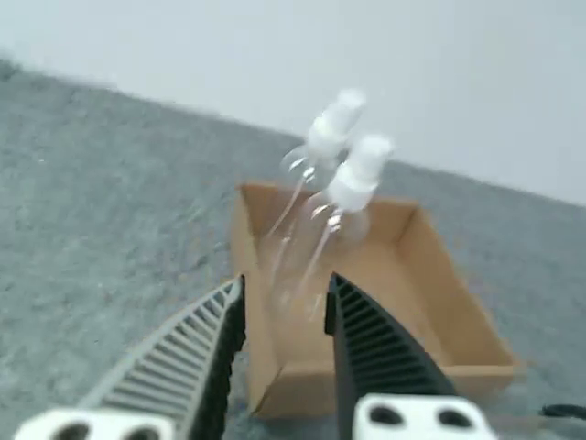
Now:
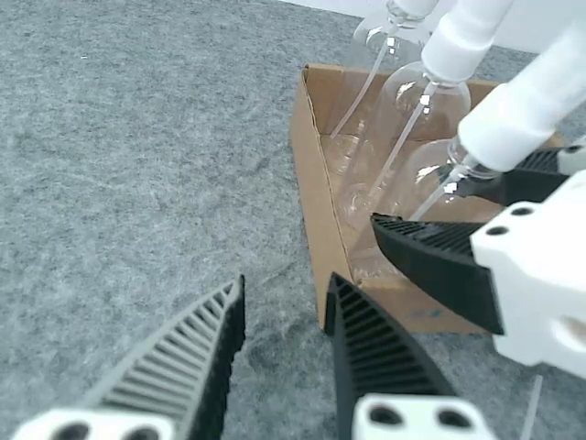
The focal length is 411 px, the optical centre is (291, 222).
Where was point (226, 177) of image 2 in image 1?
[170, 273]
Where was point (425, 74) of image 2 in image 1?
[333, 202]
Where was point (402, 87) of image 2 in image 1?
[316, 209]
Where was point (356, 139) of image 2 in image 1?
[285, 241]
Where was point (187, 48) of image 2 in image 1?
[139, 156]
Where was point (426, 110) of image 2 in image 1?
[336, 227]
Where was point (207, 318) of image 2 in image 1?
on the gripper
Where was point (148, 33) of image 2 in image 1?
[104, 142]
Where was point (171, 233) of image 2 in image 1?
[115, 323]
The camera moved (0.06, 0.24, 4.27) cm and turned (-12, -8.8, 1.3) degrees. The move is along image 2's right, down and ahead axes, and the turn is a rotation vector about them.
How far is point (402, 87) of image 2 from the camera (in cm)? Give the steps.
In image 1: (316, 209)
Lens distortion: small
Without the rotation = (316, 209) rotated by (12, 8.8, -1.3) degrees = (381, 118)
Disparity in y = 118 - 87 = 31 px
Pixels from centre = 118 - 222 = -104 px
Depth = (focal length * move down - pixels from centre * move ahead) / disparity = (411 * 0.24 - (-104) * 4.27) / 31 = (98.64 - (-444.08)) / 31 = 542.72 / 31 = 17.5 cm
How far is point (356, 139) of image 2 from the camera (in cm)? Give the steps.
In image 1: (285, 241)
Lens distortion: small
Without the rotation = (285, 241) rotated by (12, 8.8, -1.3) degrees = (348, 153)
Disparity in y = 153 - 139 = 14 px
Pixels from centre = 153 - 222 = -69 px
Depth = (focal length * move down - pixels from centre * move ahead) / disparity = (411 * 0.24 - (-69) * 4.27) / 14 = (98.64 - (-294.63)) / 14 = 393.27 / 14 = 28.1 cm
